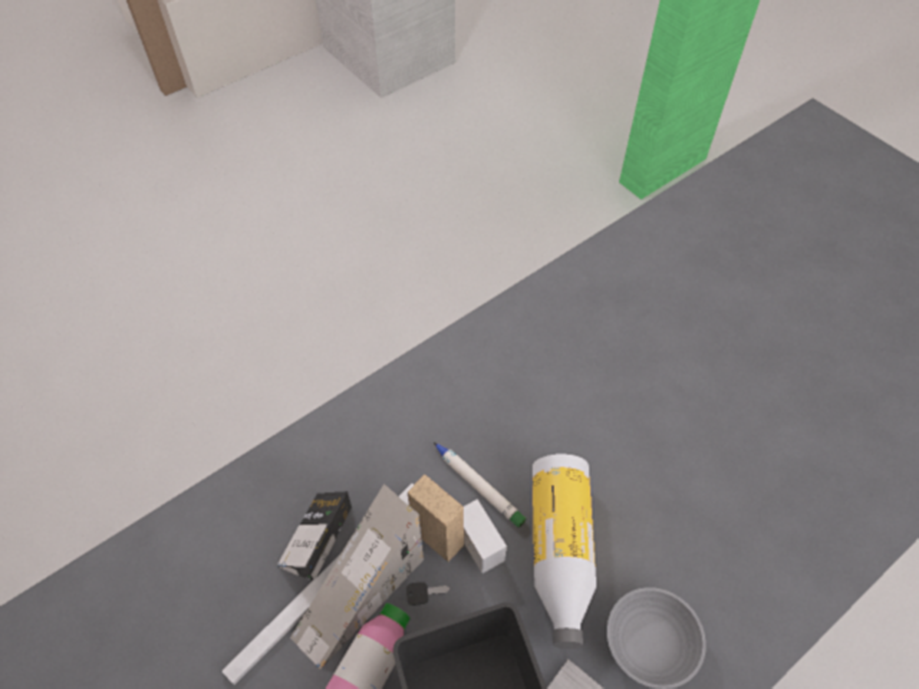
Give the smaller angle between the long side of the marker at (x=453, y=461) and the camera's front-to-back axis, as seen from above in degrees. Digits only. 45
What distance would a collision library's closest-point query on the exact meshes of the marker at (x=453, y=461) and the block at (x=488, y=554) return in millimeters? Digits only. 20
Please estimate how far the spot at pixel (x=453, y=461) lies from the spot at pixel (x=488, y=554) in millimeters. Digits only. 132
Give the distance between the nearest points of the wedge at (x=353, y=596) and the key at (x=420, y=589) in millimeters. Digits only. 7
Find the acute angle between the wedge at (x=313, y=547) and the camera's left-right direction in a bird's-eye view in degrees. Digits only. 68
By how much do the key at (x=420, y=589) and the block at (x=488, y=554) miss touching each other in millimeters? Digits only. 39
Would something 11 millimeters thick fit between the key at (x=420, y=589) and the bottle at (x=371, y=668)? Yes.
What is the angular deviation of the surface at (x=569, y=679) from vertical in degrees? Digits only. 90
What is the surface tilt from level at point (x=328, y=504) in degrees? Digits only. 44
